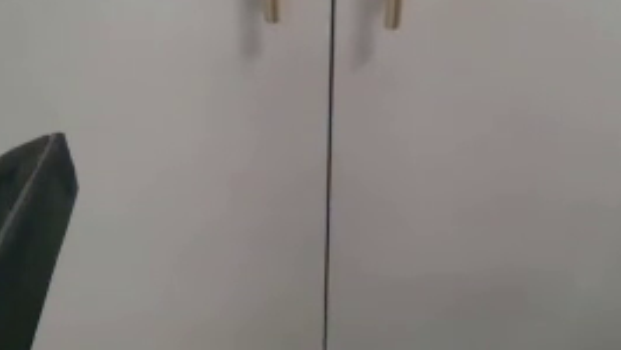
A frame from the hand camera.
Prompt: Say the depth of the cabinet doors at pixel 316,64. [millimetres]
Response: 537 mm.

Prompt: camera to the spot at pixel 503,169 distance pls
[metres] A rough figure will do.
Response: The spot at pixel 503,169 sits about 0.60 m away.

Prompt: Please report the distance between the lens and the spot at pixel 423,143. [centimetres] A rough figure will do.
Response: It's roughly 58 cm from the lens.

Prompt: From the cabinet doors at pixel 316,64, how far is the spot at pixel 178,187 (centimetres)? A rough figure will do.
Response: 17 cm

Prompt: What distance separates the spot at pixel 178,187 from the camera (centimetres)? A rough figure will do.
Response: 63 cm from the camera.

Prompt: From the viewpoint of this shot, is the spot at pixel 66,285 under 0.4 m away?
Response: No.

